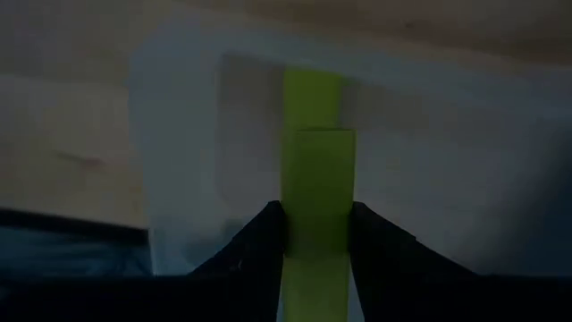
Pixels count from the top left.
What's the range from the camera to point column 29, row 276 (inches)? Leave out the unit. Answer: 10.1
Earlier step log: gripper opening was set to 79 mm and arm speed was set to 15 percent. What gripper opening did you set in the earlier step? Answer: I set the gripper opening to 79 mm.
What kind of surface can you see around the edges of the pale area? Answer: It looks like a brownish wooden surface, probably a tabletop.
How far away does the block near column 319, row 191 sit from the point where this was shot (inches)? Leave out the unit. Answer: 3.5
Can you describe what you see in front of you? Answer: The view is dim, with my two dark gripper fingers coming in from the bottom on either side of a yellow-green rectangular piece. Another yellow-green piece shows just beyond it, over a pale, tray-like area with a rounded corner. Brownish wood is visible around the pale area, and there is something dark blue with a black edge at the lower left.
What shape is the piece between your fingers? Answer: It looks like a long, narrow rectangle.
